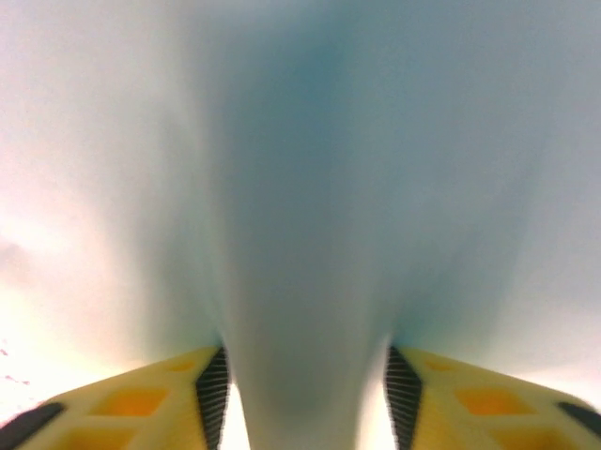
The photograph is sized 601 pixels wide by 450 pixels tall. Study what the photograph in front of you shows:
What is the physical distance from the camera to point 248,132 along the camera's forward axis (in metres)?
0.070

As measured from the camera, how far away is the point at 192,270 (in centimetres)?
8.3

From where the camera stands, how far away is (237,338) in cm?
9.1

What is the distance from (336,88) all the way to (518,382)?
65mm

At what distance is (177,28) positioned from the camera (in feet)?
0.205

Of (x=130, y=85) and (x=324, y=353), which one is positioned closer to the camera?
(x=130, y=85)

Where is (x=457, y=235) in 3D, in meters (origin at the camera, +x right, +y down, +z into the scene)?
(0.033, 0.001, 0.078)

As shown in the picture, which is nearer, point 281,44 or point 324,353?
point 281,44

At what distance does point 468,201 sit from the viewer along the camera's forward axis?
0.074 m

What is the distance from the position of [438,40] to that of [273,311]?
0.065 meters

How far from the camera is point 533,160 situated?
7.0cm

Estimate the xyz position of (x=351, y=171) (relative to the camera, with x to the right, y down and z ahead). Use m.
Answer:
(0.010, -0.011, 0.072)

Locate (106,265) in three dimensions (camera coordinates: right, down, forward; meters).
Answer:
(-0.044, 0.008, 0.083)

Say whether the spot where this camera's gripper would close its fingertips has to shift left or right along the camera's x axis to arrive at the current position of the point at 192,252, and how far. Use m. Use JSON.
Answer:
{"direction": "left", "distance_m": 0.026}

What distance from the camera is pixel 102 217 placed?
3.06 inches

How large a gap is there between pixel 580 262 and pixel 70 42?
0.110 m

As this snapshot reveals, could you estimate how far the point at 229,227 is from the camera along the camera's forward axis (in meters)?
0.078

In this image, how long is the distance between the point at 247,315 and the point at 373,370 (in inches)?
1.39

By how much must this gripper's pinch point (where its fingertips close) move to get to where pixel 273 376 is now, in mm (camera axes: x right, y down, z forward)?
(-9, 3, 1)

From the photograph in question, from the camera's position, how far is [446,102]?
0.218 ft

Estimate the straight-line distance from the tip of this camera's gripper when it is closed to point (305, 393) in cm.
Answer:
0.9

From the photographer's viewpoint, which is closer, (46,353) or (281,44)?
(281,44)

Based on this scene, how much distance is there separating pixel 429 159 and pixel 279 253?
3.6 cm

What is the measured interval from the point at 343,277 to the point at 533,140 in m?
0.046
